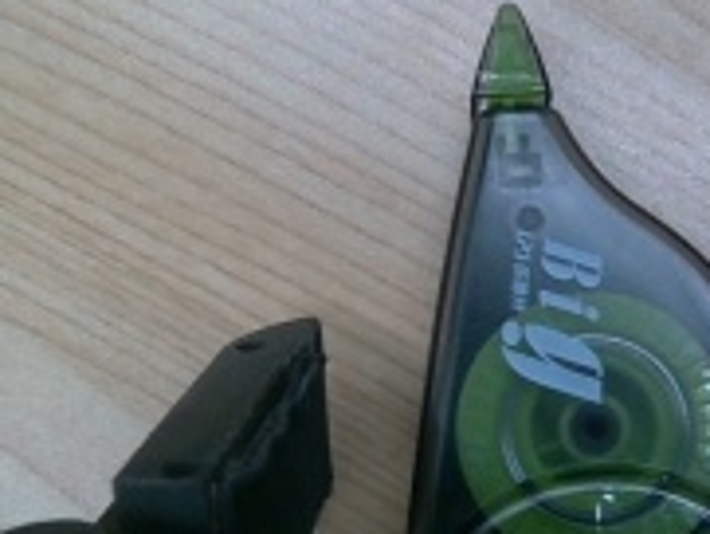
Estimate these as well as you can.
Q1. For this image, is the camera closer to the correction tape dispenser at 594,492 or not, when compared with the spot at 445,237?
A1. yes

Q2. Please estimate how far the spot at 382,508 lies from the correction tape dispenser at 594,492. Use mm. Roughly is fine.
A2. 36

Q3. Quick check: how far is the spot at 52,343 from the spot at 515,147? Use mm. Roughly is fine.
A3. 64

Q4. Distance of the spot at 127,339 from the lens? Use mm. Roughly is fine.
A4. 115

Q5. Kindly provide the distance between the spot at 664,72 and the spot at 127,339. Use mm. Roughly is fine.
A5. 80

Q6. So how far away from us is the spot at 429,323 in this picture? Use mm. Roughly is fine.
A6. 110

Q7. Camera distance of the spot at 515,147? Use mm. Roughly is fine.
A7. 97

